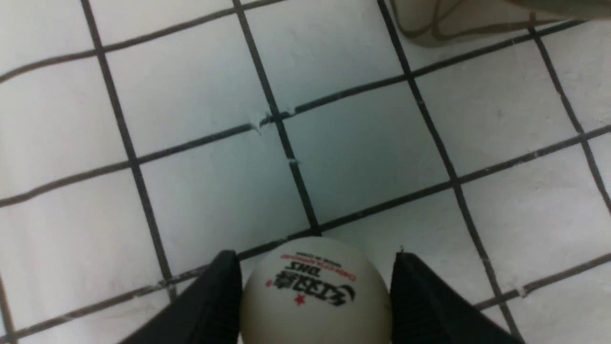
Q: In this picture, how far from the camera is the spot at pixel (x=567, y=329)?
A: About 13.8 cm
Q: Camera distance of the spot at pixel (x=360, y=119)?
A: About 14.6 cm
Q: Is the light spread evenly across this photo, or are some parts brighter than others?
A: The light is uneven, with some parts of the surface brighter and others in shade.
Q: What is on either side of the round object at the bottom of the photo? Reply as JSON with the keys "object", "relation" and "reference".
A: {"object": "printed ball", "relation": "between", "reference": "two black gripper fingers"}
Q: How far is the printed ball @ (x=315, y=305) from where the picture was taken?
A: About 9.7 cm
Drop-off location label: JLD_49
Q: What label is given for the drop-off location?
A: The drop-off location label is JLD_49.
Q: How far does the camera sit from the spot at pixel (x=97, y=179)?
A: About 13.8 cm
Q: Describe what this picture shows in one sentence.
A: A pale ball with dark and red printing sits between two black gripper fingers above a white tiled surface with dark lines, with part of a beige-brown object at the top right.
